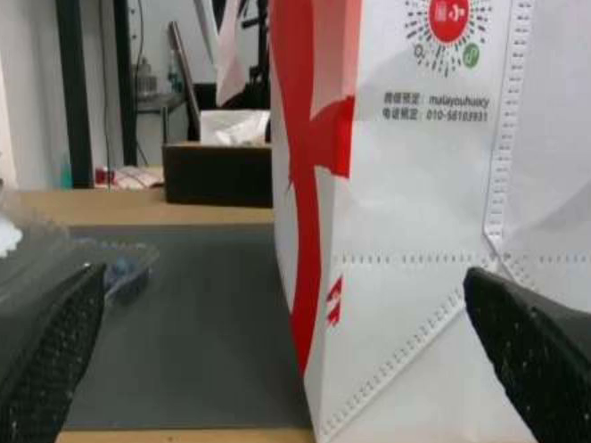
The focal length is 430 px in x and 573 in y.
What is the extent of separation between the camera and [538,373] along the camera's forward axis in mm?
97

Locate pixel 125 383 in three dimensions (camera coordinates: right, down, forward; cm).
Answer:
(-12.9, 9.2, 30.8)

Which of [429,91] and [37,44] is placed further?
[37,44]

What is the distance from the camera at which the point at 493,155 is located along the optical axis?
0.738ft

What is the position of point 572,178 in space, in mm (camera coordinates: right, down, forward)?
(136, -15, 230)

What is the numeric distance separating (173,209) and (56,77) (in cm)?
51.5

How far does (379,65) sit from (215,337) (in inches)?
9.14

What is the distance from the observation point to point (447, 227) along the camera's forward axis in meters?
0.229

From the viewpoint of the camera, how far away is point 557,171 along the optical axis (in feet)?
0.751

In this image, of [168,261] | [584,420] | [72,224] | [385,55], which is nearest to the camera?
[584,420]

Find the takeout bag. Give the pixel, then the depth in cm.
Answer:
[423,204], 22.5 cm

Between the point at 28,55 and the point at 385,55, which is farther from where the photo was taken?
the point at 28,55

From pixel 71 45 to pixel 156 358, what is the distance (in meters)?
0.766

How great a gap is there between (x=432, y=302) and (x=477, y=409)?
5.6cm

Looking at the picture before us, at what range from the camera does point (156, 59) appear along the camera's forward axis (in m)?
2.554

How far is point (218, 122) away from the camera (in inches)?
30.18

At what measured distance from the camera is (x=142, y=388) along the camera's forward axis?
30.3cm

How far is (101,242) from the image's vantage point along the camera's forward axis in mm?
551
